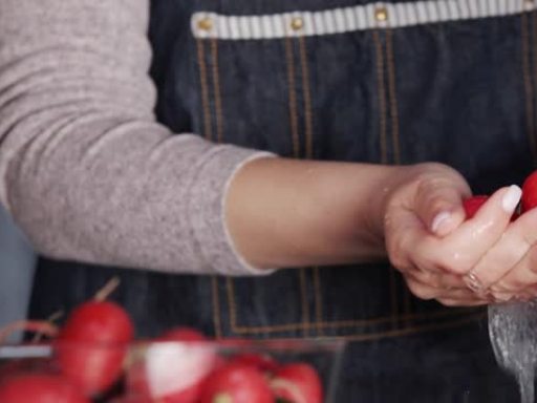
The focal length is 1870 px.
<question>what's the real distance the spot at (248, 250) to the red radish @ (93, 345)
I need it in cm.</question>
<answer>The distance is about 41.6 cm.</answer>
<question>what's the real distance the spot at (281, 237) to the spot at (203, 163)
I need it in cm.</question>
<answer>The distance is about 7.3 cm.</answer>
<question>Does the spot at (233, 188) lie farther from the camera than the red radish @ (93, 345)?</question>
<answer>yep</answer>
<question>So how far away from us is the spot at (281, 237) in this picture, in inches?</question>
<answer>About 49.2 in from the camera.</answer>
